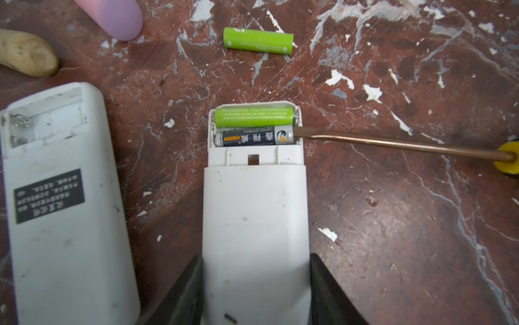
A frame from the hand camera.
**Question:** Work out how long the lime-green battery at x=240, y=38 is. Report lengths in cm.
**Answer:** 4.2

